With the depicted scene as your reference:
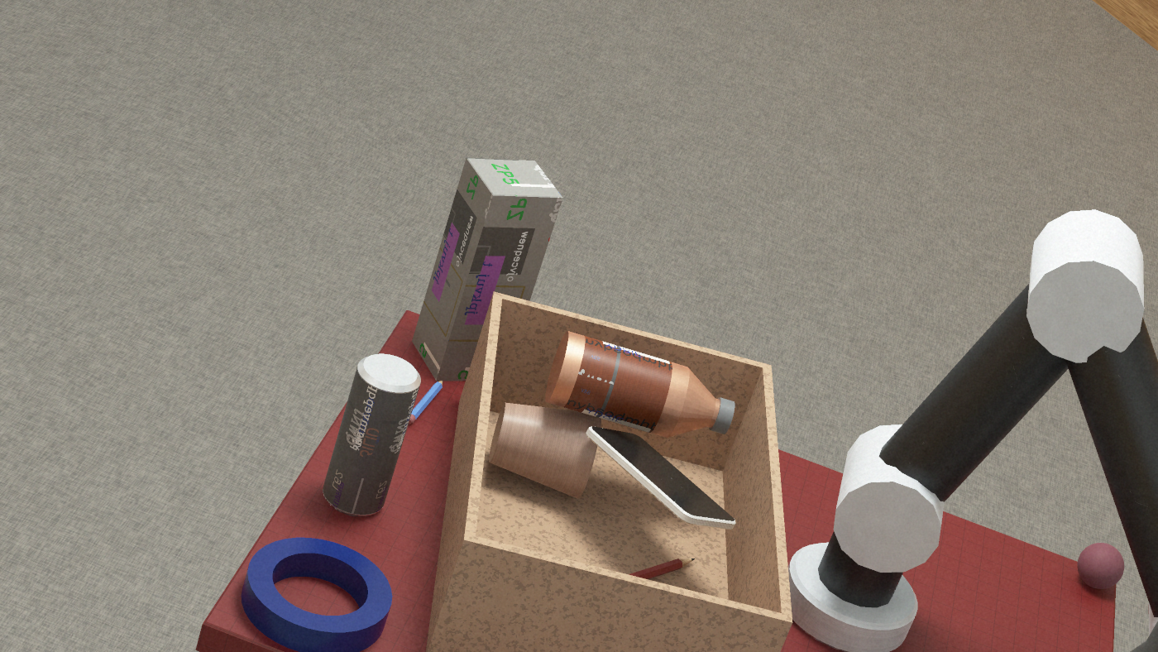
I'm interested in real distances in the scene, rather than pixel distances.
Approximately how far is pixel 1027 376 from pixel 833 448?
1.951m

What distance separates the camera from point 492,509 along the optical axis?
2022mm

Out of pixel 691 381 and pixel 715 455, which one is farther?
pixel 715 455

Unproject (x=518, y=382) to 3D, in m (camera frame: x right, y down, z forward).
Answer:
(-0.055, 0.051, 2.136)

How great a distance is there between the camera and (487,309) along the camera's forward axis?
2149mm

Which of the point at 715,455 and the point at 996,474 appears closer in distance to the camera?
the point at 715,455

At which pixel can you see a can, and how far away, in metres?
(371,434), 1.916 metres

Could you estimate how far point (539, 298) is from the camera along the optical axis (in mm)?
3956

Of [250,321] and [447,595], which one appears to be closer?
[447,595]

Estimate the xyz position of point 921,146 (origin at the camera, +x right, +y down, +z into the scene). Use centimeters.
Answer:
(71.9, -37.7, 495.8)

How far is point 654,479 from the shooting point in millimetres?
1967

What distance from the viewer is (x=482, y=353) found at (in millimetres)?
2041

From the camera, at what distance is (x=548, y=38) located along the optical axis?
4882mm

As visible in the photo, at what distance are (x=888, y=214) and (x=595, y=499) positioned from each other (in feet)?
8.672

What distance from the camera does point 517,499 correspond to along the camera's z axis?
2045 mm

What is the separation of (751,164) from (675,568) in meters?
2.694

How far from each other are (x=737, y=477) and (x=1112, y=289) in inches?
17.06

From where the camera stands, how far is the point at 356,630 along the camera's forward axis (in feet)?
5.902
